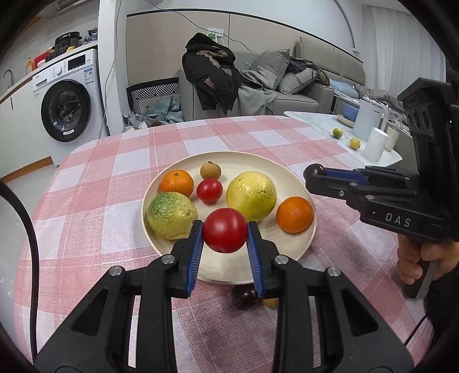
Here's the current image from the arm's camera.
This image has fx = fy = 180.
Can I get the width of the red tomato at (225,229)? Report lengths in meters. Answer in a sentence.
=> A gripper closing on the red tomato at (225,229) needs an opening of about 0.029 meters.
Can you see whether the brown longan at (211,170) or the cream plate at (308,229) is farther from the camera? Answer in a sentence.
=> Between the brown longan at (211,170) and the cream plate at (308,229), the more distant from the lens is the brown longan.
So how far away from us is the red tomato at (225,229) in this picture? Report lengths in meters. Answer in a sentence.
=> The camera sees the red tomato at (225,229) at a depth of 0.106 meters.
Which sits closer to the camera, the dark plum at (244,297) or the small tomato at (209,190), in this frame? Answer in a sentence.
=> Weighing the dark plum at (244,297) against the small tomato at (209,190) for camera distance, the nearer is the dark plum.
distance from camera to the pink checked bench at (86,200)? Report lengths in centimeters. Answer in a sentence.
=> In this image, the depth of the pink checked bench at (86,200) is roughly 20.4 centimeters.
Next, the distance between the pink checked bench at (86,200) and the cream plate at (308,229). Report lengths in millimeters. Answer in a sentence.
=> Going straight from the pink checked bench at (86,200) to the cream plate at (308,229) covers 300 millimeters.
